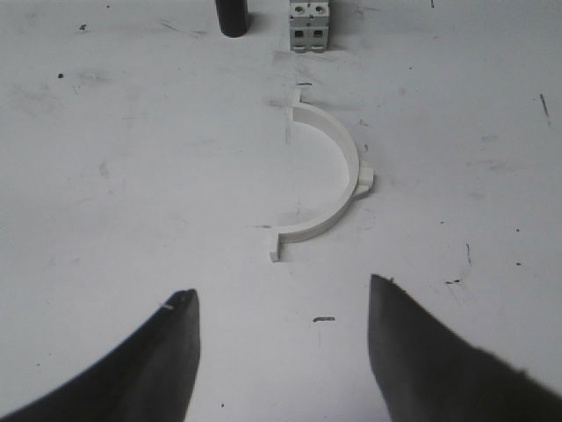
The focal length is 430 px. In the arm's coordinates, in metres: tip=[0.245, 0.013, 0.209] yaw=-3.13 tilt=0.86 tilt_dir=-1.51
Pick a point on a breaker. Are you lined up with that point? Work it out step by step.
Breaker: pixel (309, 18)
Spot straight below the gripper: (304, 392)
Error right in the image ≈ 0.016 m
Error up in the image ≈ 0.300 m
Image right, in the arm's axes = (cos(yaw), sin(yaw)) = (cos(-3.13), sin(-3.13)) = (-1.000, -0.012)
Image up, in the arm's axes = (-sin(yaw), cos(yaw)) = (0.012, -1.000)
Move = error right × image right + error up × image up = 0.016 × (-1.000, -0.012) + 0.300 × (0.012, -1.000) = (-0.012, -0.300) m
Target = tip + move = (0.245, 0.013) + (-0.012, -0.300) = (0.233, -0.287) m
Length of the move = √((-0.012)² + (-0.300)²) = 0.300 m
Lined up (within 0.02 m)? 0.300 ≥ 0.02, so no
